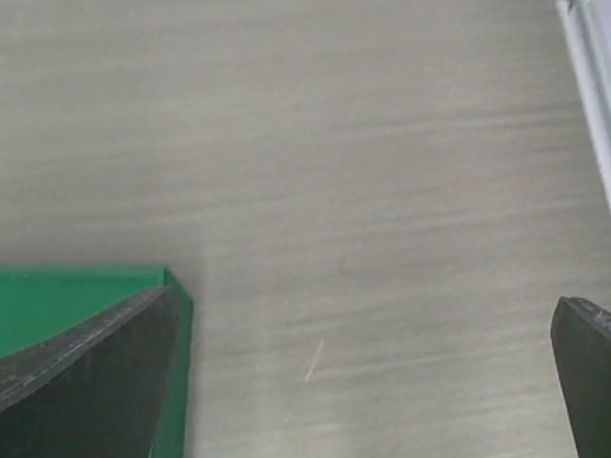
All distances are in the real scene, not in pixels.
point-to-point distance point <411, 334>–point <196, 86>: 0.251 m
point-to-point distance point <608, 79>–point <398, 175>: 0.198 m
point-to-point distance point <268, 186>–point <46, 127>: 0.172 m
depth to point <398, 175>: 0.496 m
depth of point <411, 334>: 0.458 m
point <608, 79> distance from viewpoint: 0.520 m
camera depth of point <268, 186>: 0.494 m
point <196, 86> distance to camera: 0.521 m
